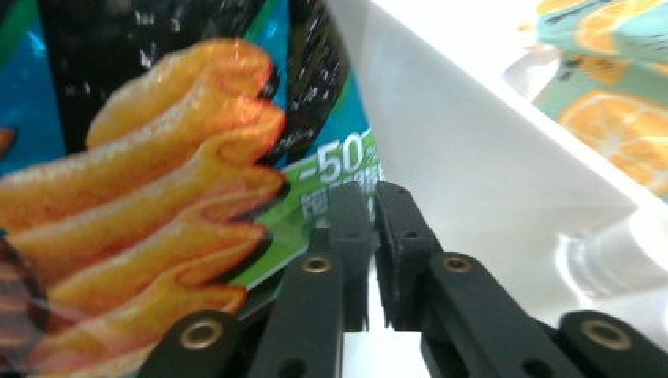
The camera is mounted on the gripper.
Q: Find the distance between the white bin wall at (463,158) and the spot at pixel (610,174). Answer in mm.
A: 42 mm.
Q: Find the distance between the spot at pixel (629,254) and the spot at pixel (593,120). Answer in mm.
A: 72 mm.
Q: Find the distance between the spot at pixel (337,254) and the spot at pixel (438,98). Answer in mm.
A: 71 mm.
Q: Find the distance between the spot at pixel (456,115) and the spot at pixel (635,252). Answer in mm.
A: 62 mm.
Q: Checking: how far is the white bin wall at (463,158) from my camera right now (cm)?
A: 12 cm.
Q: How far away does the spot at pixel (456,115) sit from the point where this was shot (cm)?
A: 12 cm.
